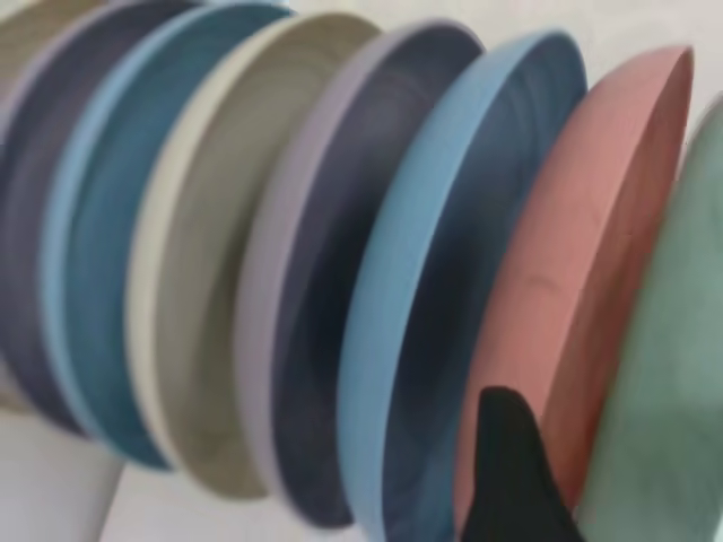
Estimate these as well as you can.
Tell me which of the point at (x=286, y=207) and the pink plate at (x=576, y=272) is more distant from the lens.
(1) the pink plate at (x=576, y=272) (2) the point at (x=286, y=207)
2
nearer the camera? the point at (x=552, y=315) or the point at (x=189, y=525)
(1) the point at (x=552, y=315) (2) the point at (x=189, y=525)
1
Check whether the distance from the camera to the point at (x=282, y=253) exceeds 10 cm.
(1) Yes (2) No
1
Distance of the pink plate at (x=576, y=272) relative to the point at (x=286, y=207)?
(1) 8.5 cm (2) 12.1 cm
1
depth from camera for the point at (x=616, y=168)
(1) 16.1 cm (2) 29.1 cm (3) 4.9 cm (4) 8.9 cm
1
What distance is the point at (x=607, y=183) from the camera at?
(1) 5.3 cm (2) 9.3 cm (3) 16.0 cm
3
